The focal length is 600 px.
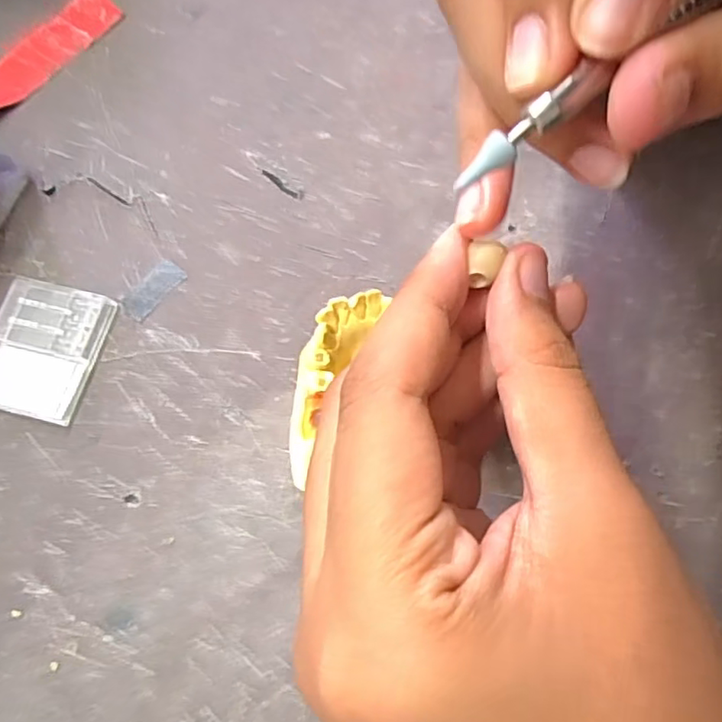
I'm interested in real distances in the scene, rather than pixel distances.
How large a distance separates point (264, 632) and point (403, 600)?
10.9cm

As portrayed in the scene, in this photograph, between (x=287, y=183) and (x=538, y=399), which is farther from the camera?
(x=287, y=183)

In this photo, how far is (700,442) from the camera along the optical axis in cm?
18.7

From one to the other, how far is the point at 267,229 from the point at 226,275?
22mm

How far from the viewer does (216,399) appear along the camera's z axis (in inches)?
7.94

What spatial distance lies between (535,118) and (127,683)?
0.601 ft

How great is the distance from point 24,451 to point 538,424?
0.169 meters

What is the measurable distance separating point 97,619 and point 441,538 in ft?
0.451

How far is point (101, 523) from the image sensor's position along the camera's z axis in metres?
0.193

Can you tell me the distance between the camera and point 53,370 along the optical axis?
0.203m

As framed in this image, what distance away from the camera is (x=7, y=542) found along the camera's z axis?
19.3cm

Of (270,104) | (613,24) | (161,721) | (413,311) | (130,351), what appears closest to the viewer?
(613,24)

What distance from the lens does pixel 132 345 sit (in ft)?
0.684

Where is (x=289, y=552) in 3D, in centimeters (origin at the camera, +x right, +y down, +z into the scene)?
(-2.2, 5.8, 18.8)

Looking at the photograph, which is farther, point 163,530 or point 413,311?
point 163,530

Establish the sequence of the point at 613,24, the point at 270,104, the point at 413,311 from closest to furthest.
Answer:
the point at 613,24 < the point at 413,311 < the point at 270,104

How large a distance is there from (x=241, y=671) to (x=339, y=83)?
206 mm

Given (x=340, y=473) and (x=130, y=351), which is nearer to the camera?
(x=340, y=473)

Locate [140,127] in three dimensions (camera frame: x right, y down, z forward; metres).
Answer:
(-0.084, -0.089, 0.232)

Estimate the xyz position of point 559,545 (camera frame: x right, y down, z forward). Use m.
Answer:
(0.033, 0.031, 0.099)

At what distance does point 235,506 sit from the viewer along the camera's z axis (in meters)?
0.192

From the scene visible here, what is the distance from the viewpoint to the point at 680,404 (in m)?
0.191

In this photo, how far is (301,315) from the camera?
20.8 centimetres
